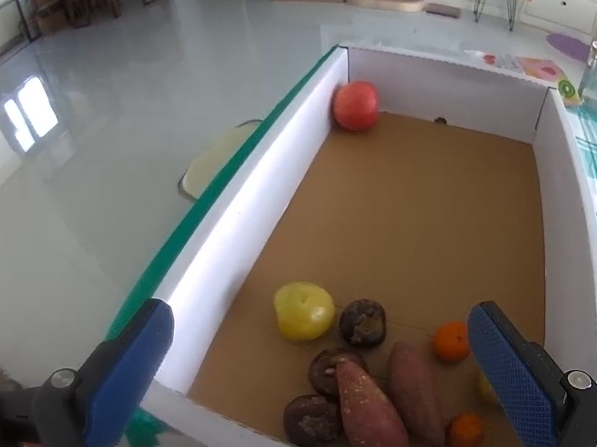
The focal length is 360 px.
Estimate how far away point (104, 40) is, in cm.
261.7
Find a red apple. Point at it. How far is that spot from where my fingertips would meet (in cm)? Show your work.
Where the fingertips would meet: pixel (317, 293), depth ≈ 13.1 cm
Red apple: pixel (356, 105), depth ≈ 44.2 cm
Ahead = object depth − fingertip depth = 44.2 − 13.1 = 31.1 cm
Right of the fingertips ≈ 4.9 cm
Down from the fingertips ≈ -15.5 cm
Straight-line distance = √(ahead² + right² + down²) = √(31.1² + 4.9² + (-15.5)²) = 35.1 cm
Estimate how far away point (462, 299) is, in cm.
30.5
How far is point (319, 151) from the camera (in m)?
0.453
